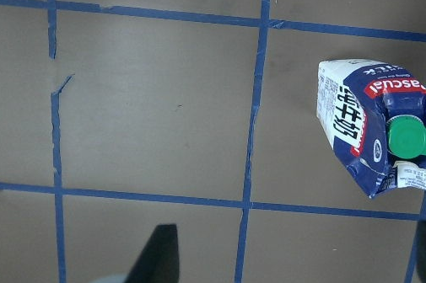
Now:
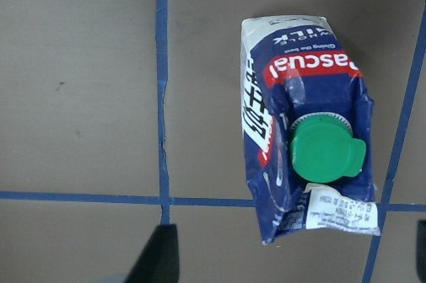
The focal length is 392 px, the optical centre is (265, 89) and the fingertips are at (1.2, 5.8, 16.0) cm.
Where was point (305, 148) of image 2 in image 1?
[397, 136]
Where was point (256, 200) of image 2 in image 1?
[356, 176]
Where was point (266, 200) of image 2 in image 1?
[365, 174]
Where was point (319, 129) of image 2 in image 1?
[406, 124]
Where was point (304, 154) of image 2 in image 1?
[397, 140]
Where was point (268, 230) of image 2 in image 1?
[371, 189]
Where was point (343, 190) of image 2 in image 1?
[420, 164]
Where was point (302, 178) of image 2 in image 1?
[394, 155]
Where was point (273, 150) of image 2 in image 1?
[365, 144]
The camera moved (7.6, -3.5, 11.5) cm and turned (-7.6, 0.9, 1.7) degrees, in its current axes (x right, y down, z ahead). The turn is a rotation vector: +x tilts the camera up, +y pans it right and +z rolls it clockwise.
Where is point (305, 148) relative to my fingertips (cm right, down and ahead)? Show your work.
In image 1: (397, 136)
Lens distortion: small
Without the rotation = (397, 136) rotated by (7.6, -0.9, -1.7) degrees = (390, 80)
Parallax in x = 390 - 305 = 85 px
Pixels from centre = 390 - 265 = 125 px
Depth = (focal length * move right - pixels from centre * move ahead) / parallax = (392 * 7.6 - 125 * 11.5) / 85 = (2979.2 - 1437.5) / 85 = 1541.7 / 85 = 18.1 cm
Right of the camera = (x - centre x) * depth / focal length = (305 - 265) * 18.1 / 392 = 1.8 cm
Down from the camera = (y - centre y) * depth / focal length = (148 - 89) * 18.1 / 392 = 2.7 cm
Offset = (right, down, depth) - fingertips = (1.8, 2.7, 18.1) - (1.2, 5.8, 16.0) = (0.6, -3.1, 2.1) cm
If I closed now, would that point be between the fingertips? no
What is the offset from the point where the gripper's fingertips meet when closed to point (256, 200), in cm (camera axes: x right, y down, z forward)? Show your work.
In image 1: (356, 176)
Lens distortion: small
Without the rotation = (356, 176) rotated by (7.6, -0.9, -1.7) degrees = (350, 120)
Parallax in x = 350 - 256 = 94 px
Pixels from centre = 350 - 265 = 85 px
Depth = (focal length * move right - pixels from centre * move ahead) / parallax = (392 * 7.6 - 85 * 11.5) / 94 = (2979.2 - 977.5) / 94 = 2001.7 / 94 = 21.3 cm
Right of the camera = (x - centre x) * depth / focal length = (256 - 265) * 21.3 / 392 = -0.5 cm
Down from the camera = (y - centre y) * depth / focal length = (200 - 89) * 21.3 / 392 = 6.0 cm
Offset = (right, down, depth) - fingertips = (-0.5, 6.0, 21.3) - (1.2, 5.8, 16.0) = (-1.7, 0.2, 5.3) cm
If I closed now, would that point be between the fingertips? no
